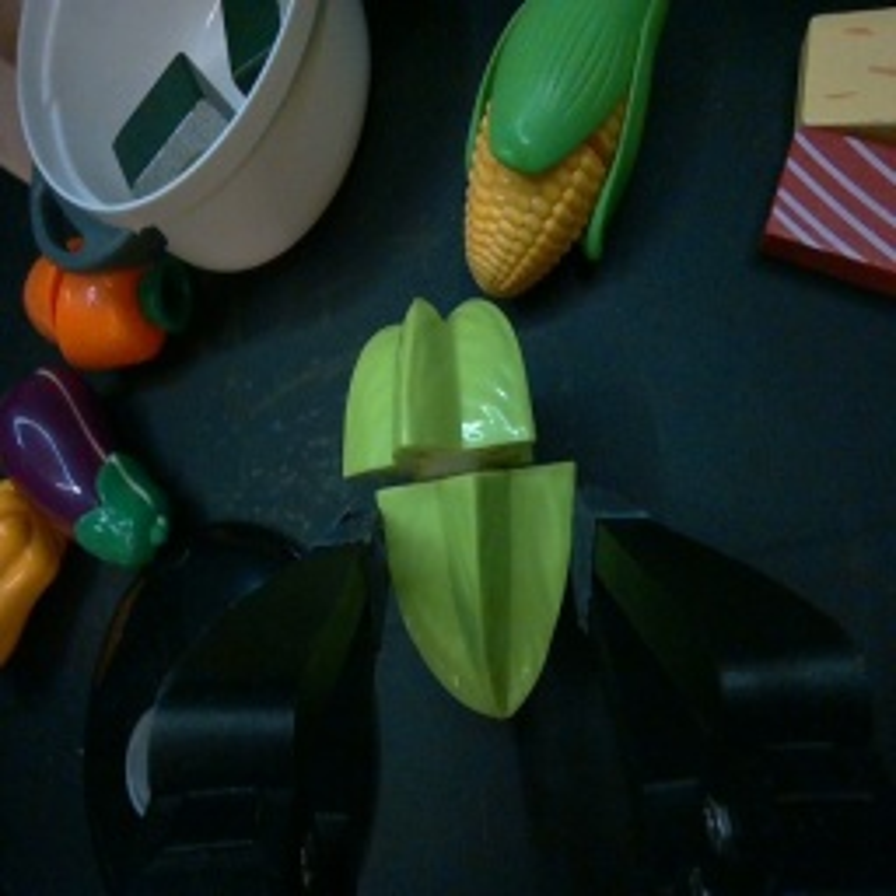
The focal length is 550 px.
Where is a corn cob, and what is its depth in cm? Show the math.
Position in the image: (519, 225)
Opposite edges: (470, 180), (593, 207)
Size in the image = sqrt((593 - 470)**2 + (207 - 180)**2) = 126 px
Actual size ~ 3.6 cm
Distance = focal length * actual size / size in the image = 550 * 3.6 / 126 = 15.7 cm
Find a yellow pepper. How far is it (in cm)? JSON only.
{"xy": [33, 547], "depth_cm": 21.3}
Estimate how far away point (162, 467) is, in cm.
22.1
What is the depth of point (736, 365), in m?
0.15
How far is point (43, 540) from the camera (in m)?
0.21
